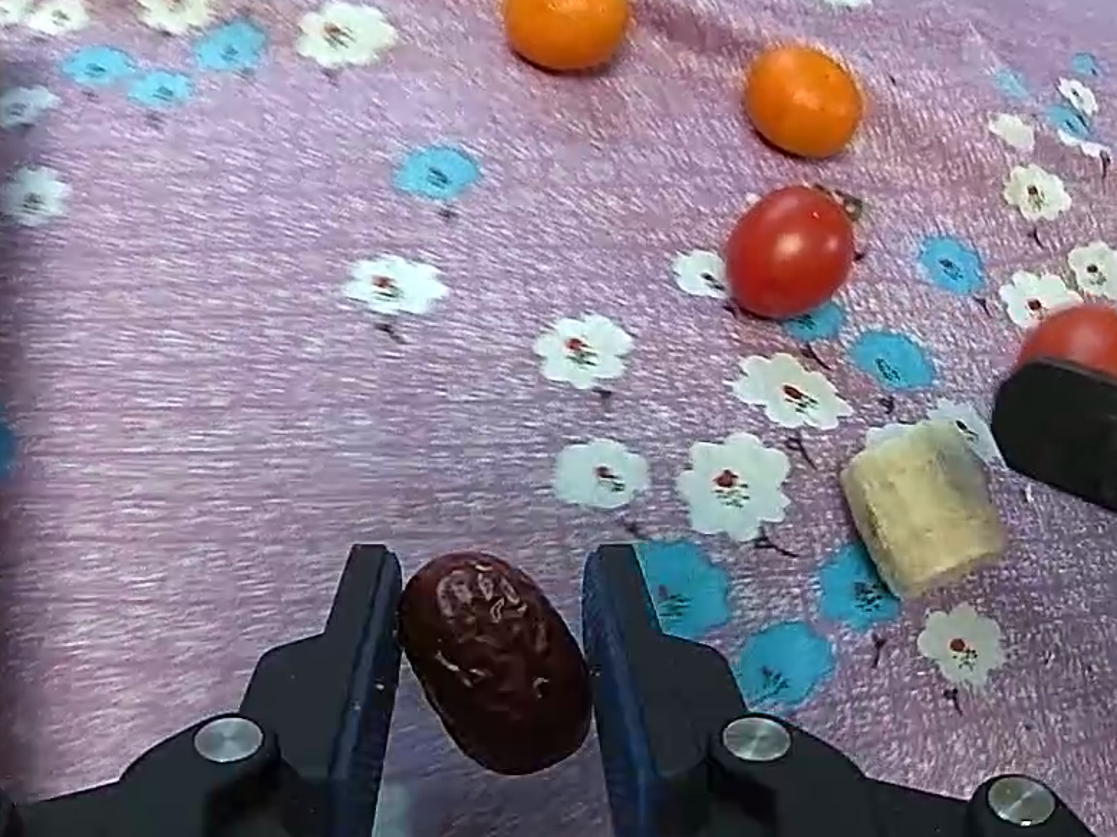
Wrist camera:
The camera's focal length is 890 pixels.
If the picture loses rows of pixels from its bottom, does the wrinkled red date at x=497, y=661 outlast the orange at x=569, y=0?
No
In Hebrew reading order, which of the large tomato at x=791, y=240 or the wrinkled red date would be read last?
The wrinkled red date
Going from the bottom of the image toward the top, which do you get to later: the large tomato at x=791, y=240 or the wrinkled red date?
The large tomato
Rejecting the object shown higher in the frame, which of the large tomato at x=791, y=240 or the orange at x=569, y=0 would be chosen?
The large tomato
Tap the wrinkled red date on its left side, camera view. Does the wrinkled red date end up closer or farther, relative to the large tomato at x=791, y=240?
Closer
